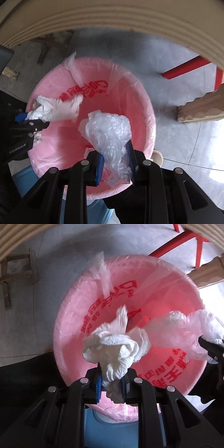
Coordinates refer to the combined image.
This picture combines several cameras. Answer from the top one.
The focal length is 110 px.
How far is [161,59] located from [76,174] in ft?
1.81

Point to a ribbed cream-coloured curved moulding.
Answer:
(134, 19)

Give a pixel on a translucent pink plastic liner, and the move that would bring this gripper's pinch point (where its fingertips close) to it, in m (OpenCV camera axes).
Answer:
(134, 107), offset (0.034, -0.051, 0.057)

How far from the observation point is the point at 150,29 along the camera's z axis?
0.07 metres

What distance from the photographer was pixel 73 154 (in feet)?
0.89

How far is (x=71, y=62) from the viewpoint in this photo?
172 mm

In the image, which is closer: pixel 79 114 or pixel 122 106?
pixel 122 106

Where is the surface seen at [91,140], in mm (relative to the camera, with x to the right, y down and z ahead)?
(-20, 27, 100)

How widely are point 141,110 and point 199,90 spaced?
47.0 cm

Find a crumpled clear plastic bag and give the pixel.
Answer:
(108, 128)

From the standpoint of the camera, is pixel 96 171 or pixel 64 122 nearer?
pixel 96 171

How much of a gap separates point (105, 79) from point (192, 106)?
284 millimetres

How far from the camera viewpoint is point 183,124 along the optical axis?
37.9cm

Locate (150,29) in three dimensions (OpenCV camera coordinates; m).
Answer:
(0.035, -0.078, 0.071)

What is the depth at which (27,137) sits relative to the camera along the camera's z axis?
3.43 inches

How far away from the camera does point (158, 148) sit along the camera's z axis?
38.0cm

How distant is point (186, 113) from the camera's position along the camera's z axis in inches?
12.05

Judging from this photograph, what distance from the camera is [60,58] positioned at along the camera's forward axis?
515mm

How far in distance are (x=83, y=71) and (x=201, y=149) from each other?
571 millimetres

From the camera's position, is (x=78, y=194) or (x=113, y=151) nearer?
(x=78, y=194)
